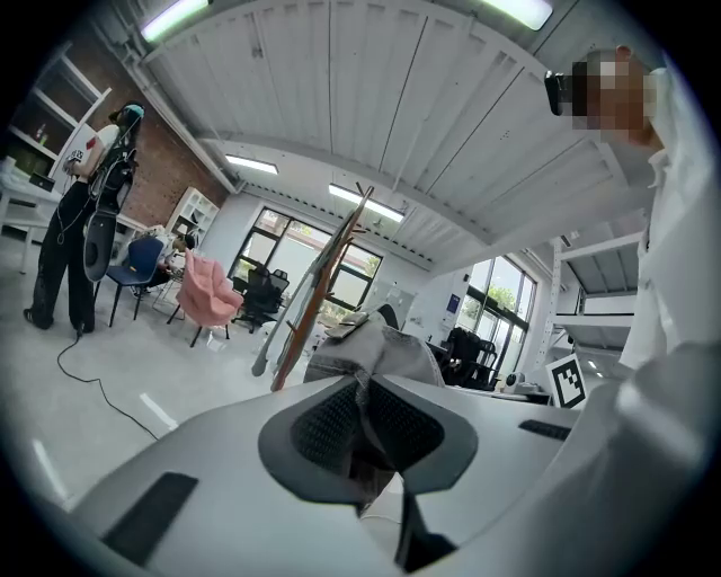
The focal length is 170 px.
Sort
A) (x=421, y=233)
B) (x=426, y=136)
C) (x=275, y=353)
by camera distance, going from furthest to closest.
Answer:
(x=421, y=233), (x=426, y=136), (x=275, y=353)

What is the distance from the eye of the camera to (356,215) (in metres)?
0.89

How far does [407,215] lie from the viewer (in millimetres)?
2801

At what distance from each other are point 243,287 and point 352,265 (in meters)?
2.49

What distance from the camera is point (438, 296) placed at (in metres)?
4.03

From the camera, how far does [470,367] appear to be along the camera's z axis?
2048 mm

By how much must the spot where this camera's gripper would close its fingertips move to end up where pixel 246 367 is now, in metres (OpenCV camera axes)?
(-1.191, 0.754, 1.403)

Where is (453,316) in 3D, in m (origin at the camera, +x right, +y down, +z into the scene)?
(2.409, 0.641, 4.022)

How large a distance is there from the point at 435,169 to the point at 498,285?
4.65 meters

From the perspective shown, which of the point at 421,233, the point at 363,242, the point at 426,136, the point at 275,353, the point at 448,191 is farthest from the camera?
the point at 363,242

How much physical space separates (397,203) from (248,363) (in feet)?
10.05

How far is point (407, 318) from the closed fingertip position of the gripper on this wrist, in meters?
3.68

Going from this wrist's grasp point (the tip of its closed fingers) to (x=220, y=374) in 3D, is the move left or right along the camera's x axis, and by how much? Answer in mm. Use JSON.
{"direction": "left", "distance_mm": 1240}

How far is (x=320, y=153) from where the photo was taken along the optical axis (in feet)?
6.70

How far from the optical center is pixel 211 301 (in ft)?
4.57

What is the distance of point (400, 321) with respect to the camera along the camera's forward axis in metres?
3.52

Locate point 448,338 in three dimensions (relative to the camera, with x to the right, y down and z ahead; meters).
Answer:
(2.256, 1.199, 3.928)

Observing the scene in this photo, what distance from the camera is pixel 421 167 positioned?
173.0 centimetres

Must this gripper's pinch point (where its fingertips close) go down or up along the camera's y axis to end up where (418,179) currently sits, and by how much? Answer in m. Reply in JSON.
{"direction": "up", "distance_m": 1.520}

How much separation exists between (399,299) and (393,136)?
2.83m

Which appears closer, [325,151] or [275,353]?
[275,353]

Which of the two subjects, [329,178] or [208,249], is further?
[208,249]

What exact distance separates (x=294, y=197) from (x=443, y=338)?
511.5 centimetres

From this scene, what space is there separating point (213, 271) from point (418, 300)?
12.320 ft

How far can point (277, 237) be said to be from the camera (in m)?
4.10

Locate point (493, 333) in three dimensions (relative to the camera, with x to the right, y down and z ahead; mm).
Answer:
(4171, 1300, 4410)
